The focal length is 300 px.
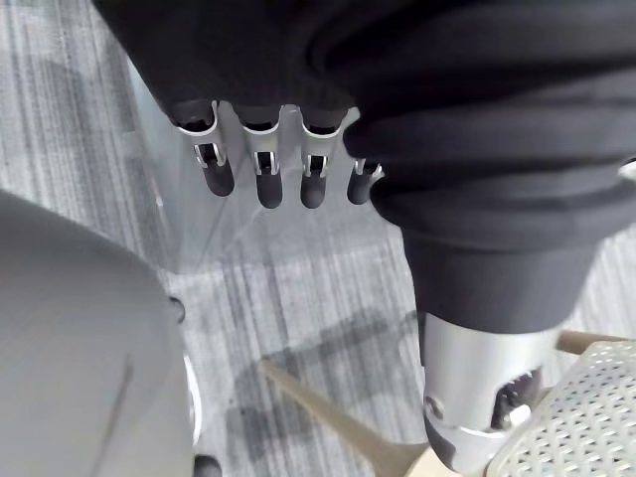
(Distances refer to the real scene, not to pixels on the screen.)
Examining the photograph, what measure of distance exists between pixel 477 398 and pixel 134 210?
1.984 feet

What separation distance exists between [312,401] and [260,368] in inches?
8.03

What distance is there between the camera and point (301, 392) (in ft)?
1.424

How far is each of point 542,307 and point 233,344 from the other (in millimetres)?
569

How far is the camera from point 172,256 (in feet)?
1.781

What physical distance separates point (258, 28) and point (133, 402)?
5.61 inches

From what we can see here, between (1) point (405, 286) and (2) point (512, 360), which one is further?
(1) point (405, 286)

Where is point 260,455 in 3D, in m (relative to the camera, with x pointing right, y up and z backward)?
(-0.116, -0.373, -0.542)

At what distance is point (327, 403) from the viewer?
37.5cm

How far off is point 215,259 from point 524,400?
546mm

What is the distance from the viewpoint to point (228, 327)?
56.1cm

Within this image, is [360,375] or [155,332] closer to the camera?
[155,332]

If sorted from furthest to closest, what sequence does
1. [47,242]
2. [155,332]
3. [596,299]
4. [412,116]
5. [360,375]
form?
[596,299]
[360,375]
[155,332]
[47,242]
[412,116]

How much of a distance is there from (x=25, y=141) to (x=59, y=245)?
562mm

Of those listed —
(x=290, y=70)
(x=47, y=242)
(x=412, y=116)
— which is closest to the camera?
(x=412, y=116)

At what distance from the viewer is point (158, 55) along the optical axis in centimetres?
7.4

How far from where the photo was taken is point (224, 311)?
0.563 meters

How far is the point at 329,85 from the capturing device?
70mm

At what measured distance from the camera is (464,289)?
0.062 m

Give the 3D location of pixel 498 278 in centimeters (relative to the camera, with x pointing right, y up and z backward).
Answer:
(3.3, -0.6, -5.7)

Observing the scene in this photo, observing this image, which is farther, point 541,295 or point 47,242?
point 47,242

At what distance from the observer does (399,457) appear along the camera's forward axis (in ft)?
0.801

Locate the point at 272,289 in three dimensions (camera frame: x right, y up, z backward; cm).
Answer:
(-10.6, -8.3, -60.7)
